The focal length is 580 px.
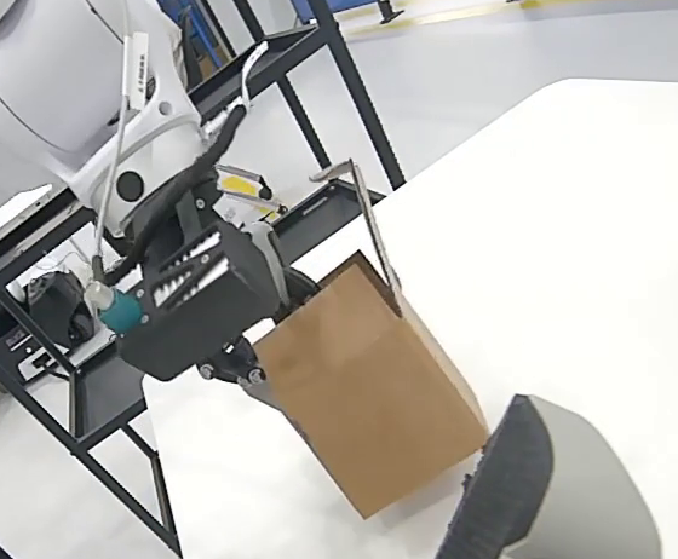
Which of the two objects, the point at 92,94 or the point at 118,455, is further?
the point at 118,455

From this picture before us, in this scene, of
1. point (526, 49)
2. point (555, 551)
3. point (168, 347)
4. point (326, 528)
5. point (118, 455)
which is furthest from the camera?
point (526, 49)

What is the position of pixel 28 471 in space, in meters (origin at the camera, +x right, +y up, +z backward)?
(-0.994, -0.613, -1.650)

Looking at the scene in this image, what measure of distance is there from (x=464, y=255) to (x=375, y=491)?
0.939 feet

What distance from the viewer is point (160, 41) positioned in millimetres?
296

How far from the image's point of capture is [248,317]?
0.731ft

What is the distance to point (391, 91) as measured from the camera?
3.02 metres

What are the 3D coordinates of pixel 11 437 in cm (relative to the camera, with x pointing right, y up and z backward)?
(-120.2, -57.7, -189.4)

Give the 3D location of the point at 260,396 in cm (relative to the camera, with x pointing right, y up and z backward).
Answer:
(-4.7, -6.7, -31.9)

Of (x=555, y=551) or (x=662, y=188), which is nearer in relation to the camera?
(x=555, y=551)

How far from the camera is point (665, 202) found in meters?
0.49

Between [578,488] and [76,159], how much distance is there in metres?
0.30

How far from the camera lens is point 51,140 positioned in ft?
0.99

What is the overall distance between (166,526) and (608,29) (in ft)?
7.60

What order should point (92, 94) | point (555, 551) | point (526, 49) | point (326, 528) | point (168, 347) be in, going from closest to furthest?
point (555, 551)
point (168, 347)
point (92, 94)
point (326, 528)
point (526, 49)

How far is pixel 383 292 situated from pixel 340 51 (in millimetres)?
776

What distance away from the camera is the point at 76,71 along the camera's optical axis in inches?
11.49

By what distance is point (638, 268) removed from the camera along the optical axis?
445mm

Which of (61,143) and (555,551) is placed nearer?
(555,551)

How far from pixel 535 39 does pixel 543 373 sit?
2.54 meters

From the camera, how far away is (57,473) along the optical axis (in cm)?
156.0

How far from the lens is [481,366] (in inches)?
17.01

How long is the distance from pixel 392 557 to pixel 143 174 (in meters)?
0.25
